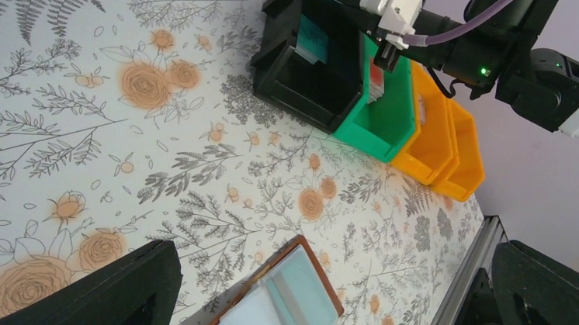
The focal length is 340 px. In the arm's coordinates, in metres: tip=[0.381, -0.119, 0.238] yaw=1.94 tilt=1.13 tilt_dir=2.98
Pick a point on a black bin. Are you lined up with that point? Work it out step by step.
Black bin: pixel (316, 90)
Going straight down, the gripper lands at: (107, 285)
Offset right in the picture ≈ 0.180 m
Offset up in the picture ≈ 0.244 m
Picture right, in the arm's axes = (cos(yaw), sin(yaw)) = (cos(1.94), sin(1.94)) = (-0.361, 0.933)
Picture up, in the arm's axes = (-sin(yaw), cos(yaw)) = (-0.933, -0.361)
Move = offset right × picture right + offset up × picture up = 0.180 × (-0.361, 0.933) + 0.244 × (-0.933, -0.361) = (-0.293, 0.080) m
Target = tip + move = (0.381, -0.119) + (-0.293, 0.080) = (0.088, -0.039) m
Distance to move = √((-0.293)² + 0.080²) = 0.304 m
Lined up (within 0.02 m)? 0.304 ≥ 0.02, so no
